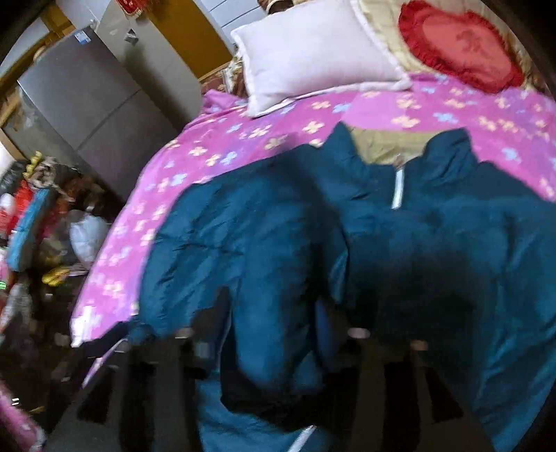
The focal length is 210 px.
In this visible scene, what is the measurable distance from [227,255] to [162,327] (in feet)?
0.392

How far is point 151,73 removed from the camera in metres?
1.009

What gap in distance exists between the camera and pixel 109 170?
0.874 metres

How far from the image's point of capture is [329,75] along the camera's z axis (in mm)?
365

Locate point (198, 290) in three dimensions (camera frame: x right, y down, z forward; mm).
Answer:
(-64, 48, 185)

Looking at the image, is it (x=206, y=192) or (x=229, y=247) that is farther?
(x=206, y=192)

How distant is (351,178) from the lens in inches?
7.73

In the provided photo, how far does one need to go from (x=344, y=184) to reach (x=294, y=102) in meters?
0.345

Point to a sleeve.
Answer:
[271, 330]

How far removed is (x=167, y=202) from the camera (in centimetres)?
42.3

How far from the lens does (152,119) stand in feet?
3.207

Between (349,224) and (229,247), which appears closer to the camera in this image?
(349,224)

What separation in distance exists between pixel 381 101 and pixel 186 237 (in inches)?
15.91

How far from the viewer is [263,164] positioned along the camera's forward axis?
262mm

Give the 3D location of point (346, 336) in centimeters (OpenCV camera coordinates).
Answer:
(3.0, 3.8, 7.1)

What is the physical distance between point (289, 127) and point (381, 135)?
0.191 metres

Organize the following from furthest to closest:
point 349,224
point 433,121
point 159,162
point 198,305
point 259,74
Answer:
point 159,162 → point 259,74 → point 433,121 → point 198,305 → point 349,224

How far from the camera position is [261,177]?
23.0 centimetres
